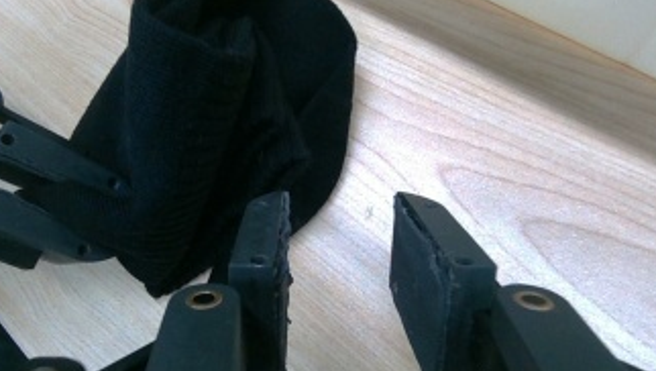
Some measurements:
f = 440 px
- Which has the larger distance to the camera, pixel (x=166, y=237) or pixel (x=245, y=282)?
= pixel (x=166, y=237)
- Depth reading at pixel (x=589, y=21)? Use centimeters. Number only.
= 13
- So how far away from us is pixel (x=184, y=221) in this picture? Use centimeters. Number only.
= 11
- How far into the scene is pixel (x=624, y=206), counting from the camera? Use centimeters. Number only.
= 13
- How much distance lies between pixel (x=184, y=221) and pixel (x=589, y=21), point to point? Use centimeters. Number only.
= 13
